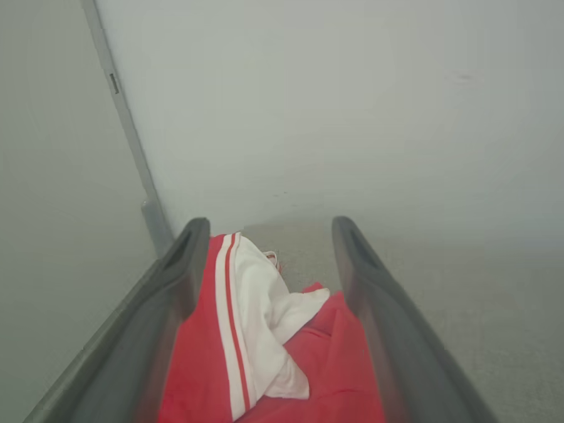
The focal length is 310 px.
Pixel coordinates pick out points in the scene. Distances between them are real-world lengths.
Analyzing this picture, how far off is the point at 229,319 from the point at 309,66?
39.9cm

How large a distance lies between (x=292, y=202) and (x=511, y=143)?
384 millimetres

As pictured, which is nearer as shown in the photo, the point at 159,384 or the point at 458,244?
the point at 159,384

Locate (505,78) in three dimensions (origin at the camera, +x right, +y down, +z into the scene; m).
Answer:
(0.290, -0.174, 0.384)

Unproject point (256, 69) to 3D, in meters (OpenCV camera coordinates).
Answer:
(-0.044, -0.241, 0.511)

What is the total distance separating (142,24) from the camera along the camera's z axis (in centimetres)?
54.4

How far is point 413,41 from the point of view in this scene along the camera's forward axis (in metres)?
0.402

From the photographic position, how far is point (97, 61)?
0.534 meters

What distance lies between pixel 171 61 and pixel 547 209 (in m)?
0.682

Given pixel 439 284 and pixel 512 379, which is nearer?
pixel 512 379

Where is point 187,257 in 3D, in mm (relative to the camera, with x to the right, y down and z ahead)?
(-26, 13, 84)

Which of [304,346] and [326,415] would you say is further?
[304,346]

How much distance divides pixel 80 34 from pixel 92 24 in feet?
0.099

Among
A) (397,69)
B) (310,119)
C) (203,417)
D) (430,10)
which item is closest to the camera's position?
(203,417)

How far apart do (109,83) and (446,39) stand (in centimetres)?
57.3

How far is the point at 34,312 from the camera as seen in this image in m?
0.513

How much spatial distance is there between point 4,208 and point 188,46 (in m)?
0.394

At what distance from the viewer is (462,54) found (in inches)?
15.29

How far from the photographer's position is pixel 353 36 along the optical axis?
1.403 ft

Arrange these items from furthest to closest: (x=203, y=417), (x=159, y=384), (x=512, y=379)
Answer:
(x=512, y=379)
(x=203, y=417)
(x=159, y=384)

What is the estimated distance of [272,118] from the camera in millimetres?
551

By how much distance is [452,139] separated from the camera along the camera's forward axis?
0.452m

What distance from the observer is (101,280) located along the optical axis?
642 mm
